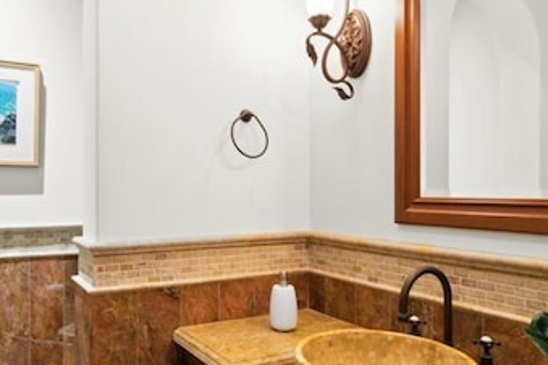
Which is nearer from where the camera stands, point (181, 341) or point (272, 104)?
point (181, 341)

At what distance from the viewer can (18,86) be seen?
94.1 inches

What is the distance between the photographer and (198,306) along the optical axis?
1.63 meters

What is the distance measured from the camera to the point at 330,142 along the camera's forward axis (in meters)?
1.85

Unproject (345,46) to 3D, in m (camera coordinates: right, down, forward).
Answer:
(0.25, -0.50, 1.73)

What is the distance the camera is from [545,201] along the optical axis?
1.26 m

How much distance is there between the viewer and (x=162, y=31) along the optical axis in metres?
1.58

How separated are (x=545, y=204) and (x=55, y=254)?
87.8 inches

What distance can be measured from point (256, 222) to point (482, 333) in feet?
2.75

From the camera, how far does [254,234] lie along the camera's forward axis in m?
1.79

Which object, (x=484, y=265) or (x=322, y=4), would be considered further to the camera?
(x=322, y=4)

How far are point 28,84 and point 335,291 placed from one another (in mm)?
2040

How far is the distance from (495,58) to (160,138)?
3.50 feet

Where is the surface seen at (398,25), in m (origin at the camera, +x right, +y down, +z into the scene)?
(0.40, -0.52, 1.58)

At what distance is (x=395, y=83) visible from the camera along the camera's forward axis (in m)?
1.59

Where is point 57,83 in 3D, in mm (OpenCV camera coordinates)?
(-1322, -605, 2548)

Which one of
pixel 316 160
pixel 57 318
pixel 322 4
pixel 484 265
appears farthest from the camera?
pixel 57 318

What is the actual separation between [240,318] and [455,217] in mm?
833

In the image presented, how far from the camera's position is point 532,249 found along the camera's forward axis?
128 centimetres

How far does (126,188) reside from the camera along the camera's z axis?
150 cm

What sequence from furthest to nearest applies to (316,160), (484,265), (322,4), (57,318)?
(57,318)
(316,160)
(322,4)
(484,265)

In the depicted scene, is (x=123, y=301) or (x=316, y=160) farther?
(x=316, y=160)

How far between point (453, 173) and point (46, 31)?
233 centimetres
